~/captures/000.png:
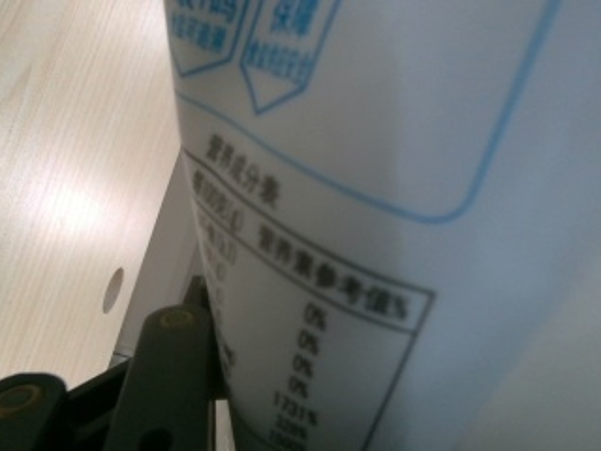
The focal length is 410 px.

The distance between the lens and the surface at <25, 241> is 9.5 inches.
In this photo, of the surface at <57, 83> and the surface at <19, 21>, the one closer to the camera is the surface at <19, 21>.
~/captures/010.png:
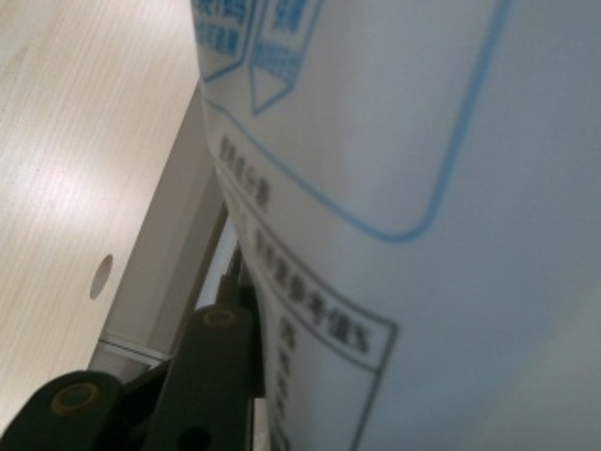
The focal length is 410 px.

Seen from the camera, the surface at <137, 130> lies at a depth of 14.2 inches.
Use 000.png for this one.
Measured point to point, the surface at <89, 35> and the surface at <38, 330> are 8.8 inches apart.
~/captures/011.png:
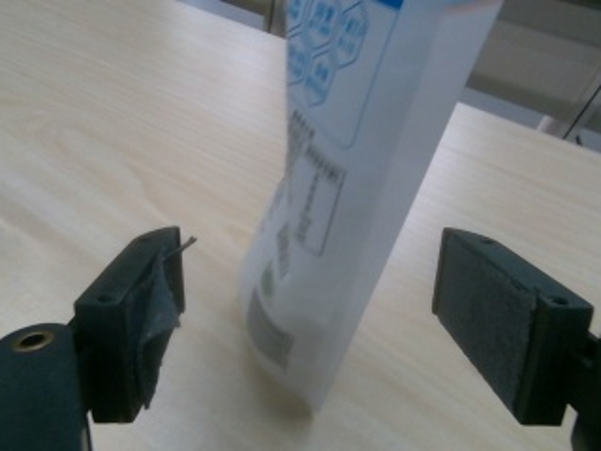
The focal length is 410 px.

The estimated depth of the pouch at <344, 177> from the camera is 3.7 inches.
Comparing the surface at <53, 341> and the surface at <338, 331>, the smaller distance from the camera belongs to the surface at <53, 341>.
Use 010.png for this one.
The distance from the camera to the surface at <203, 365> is 2.6 inches.
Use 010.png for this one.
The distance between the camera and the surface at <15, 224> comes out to 8.3 inches.
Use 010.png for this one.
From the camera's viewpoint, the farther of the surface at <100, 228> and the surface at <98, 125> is the surface at <100, 228>.
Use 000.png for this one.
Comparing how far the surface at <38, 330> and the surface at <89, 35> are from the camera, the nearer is the surface at <89, 35>.
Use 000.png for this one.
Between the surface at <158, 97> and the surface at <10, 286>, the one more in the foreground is the surface at <10, 286>.
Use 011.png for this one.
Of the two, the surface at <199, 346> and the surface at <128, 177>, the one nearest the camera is the surface at <199, 346>.
